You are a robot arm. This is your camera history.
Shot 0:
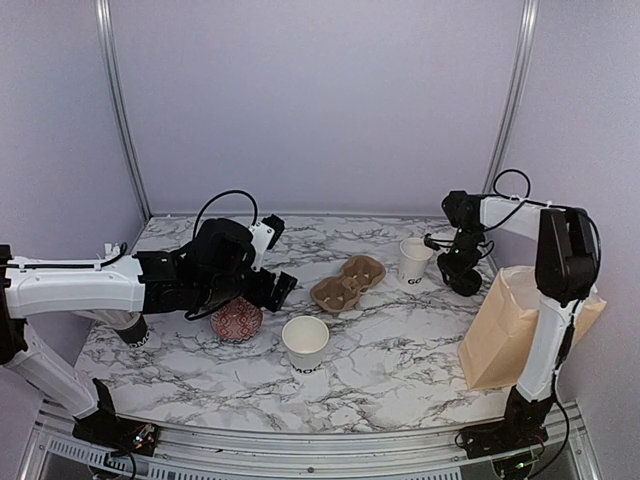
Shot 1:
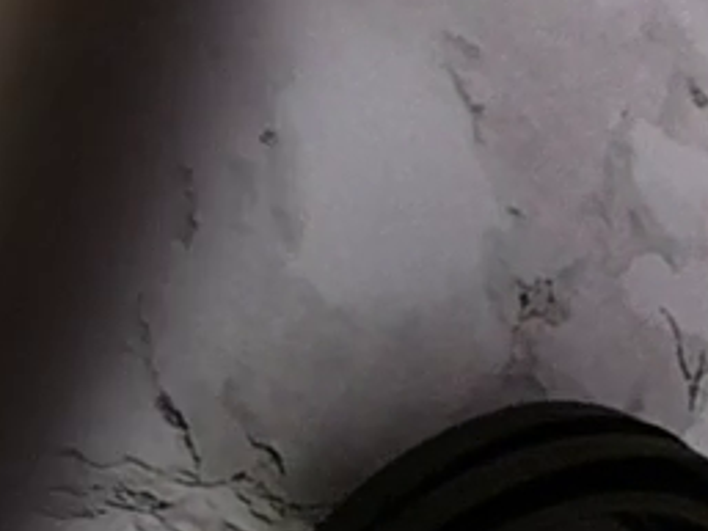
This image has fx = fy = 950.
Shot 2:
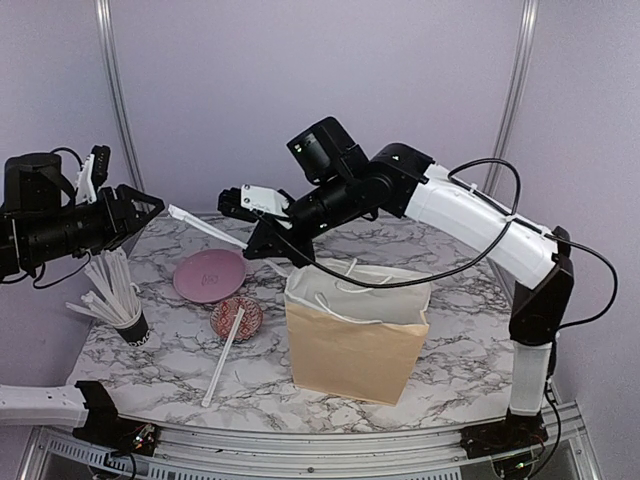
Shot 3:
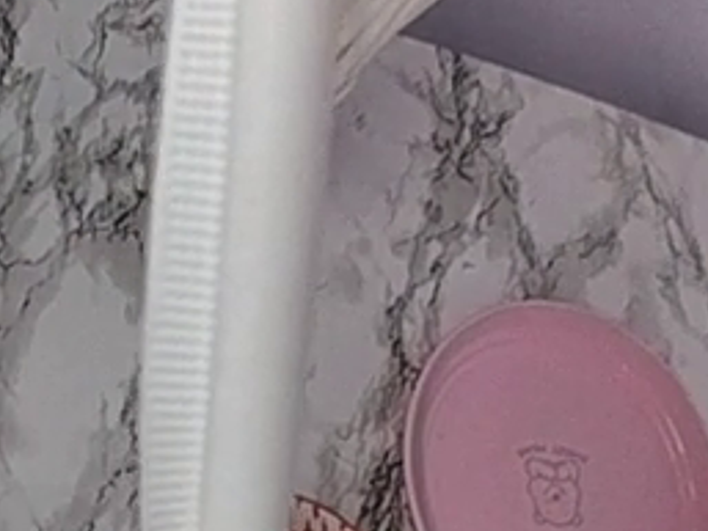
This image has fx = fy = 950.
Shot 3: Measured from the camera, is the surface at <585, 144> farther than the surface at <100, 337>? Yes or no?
Yes.

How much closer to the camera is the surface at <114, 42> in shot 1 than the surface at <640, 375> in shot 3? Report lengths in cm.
41.4

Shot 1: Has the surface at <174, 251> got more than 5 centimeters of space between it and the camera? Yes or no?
Yes.

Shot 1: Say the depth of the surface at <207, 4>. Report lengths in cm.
11.5

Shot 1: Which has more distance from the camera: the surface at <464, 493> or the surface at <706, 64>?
surface at <706, 64>

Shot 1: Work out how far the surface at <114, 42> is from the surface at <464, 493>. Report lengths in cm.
7.1

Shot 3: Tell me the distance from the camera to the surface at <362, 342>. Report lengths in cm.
49.1

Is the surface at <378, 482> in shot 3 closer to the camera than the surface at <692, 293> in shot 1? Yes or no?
No.

